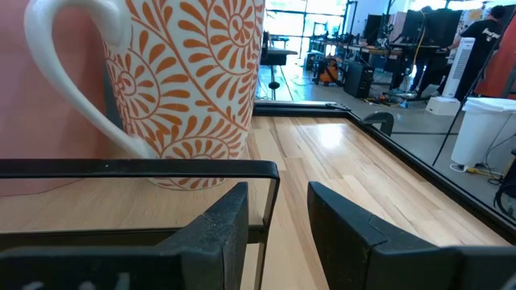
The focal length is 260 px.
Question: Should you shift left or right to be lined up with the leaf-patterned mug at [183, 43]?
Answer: left

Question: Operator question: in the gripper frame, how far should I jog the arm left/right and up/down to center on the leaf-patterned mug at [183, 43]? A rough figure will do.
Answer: 4cm to the left, then 6cm up

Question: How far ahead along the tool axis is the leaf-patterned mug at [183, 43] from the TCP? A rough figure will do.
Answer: 2cm

